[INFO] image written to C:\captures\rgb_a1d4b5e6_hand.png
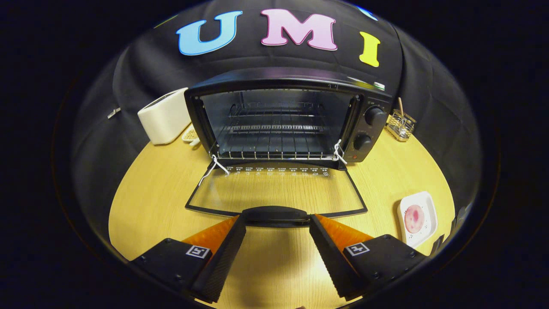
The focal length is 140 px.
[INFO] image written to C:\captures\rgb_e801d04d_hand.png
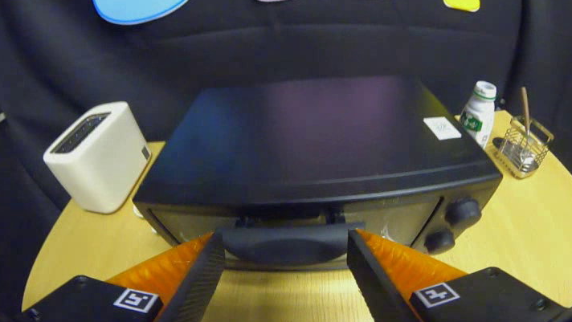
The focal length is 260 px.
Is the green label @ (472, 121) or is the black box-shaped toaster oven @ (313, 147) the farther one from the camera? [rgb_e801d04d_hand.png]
green label
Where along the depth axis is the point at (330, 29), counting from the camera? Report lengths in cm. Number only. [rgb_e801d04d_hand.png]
59.9
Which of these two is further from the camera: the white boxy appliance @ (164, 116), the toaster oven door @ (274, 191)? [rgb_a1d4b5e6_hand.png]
white boxy appliance
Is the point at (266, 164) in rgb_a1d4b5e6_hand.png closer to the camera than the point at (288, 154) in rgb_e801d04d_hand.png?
nope
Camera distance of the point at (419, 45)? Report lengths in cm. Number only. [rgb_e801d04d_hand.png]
64.3
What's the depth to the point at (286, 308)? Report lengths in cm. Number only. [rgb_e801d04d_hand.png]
26.4
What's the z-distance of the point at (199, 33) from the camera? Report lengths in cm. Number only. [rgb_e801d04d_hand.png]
57.1
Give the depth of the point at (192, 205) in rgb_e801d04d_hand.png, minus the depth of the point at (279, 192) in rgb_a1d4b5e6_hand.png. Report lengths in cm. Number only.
-6.3
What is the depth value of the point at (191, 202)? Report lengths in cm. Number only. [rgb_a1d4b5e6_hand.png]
22.6
